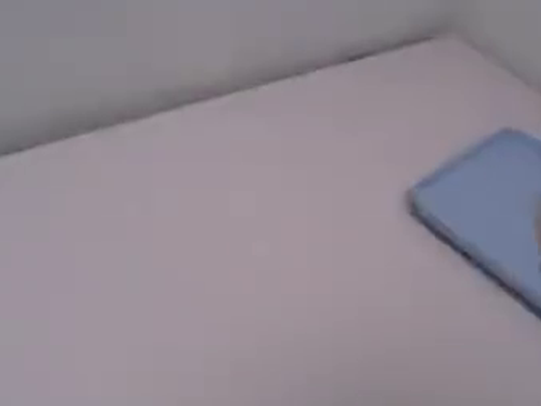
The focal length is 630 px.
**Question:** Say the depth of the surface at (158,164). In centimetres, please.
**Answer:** 46.8 centimetres

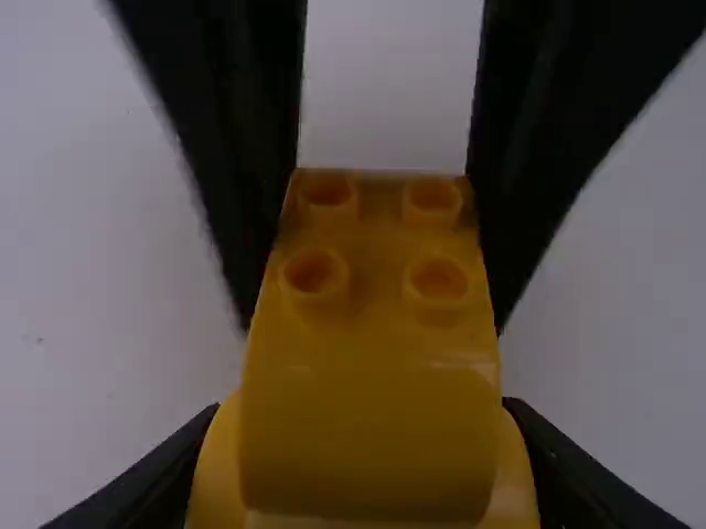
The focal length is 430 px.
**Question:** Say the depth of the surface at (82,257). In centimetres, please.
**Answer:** 14.3 centimetres

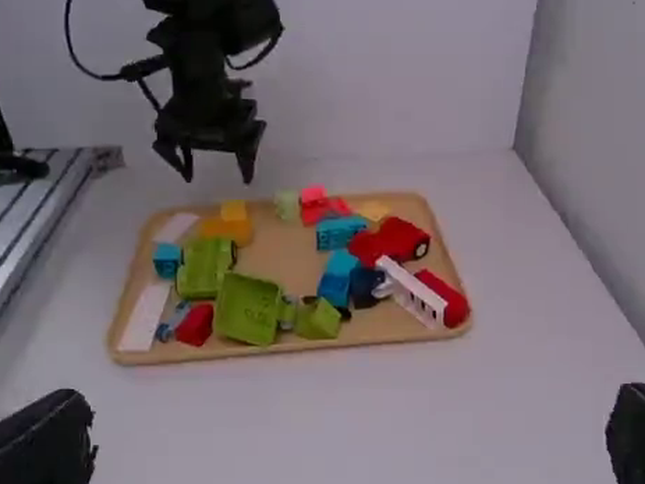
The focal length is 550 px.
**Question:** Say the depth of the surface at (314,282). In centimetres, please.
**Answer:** 63.7 centimetres

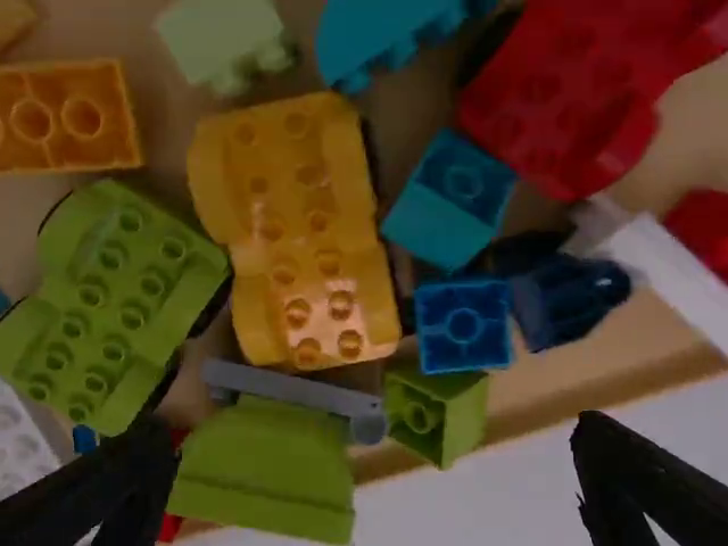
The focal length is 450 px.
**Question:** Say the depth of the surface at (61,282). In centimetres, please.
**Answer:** 15.4 centimetres

